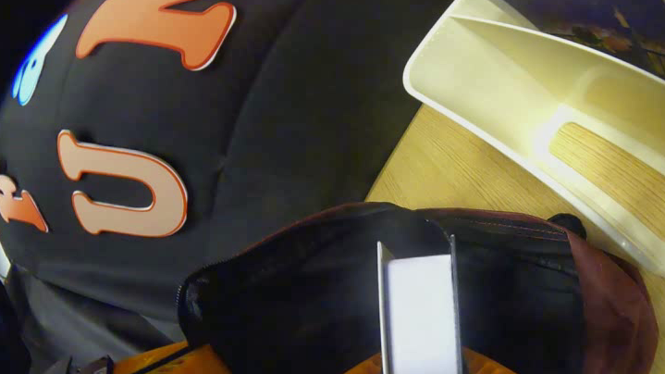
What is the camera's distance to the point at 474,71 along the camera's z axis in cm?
22.5

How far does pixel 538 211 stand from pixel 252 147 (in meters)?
0.440

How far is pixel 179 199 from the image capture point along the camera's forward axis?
0.477 m

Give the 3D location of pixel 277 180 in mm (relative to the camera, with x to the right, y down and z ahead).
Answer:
(-103, -16, 542)

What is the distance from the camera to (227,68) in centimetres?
39.1

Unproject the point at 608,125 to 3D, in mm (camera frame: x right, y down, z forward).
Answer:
(257, -84, 189)

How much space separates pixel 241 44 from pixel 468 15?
0.308 meters

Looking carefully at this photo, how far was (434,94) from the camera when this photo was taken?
0.745 ft

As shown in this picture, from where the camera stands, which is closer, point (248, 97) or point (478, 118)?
point (478, 118)

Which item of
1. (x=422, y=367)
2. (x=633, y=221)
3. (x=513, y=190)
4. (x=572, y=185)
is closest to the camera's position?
(x=422, y=367)

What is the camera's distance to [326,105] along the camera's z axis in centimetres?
48.4

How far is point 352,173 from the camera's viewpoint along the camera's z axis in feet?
1.952

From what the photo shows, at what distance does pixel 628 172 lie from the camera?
6.56 inches

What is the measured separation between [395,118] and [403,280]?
1.529ft

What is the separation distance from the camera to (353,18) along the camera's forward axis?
1.256 feet

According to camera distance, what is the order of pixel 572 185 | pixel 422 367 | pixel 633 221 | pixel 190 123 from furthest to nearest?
pixel 190 123
pixel 572 185
pixel 633 221
pixel 422 367

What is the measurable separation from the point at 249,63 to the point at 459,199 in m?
0.378

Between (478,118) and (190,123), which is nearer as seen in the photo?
(478,118)

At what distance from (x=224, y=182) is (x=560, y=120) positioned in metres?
0.505

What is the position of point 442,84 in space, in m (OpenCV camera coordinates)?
(0.086, -0.101, 0.225)

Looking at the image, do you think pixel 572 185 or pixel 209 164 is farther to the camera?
pixel 209 164

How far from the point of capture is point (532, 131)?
262mm

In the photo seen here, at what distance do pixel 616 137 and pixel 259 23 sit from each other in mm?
462
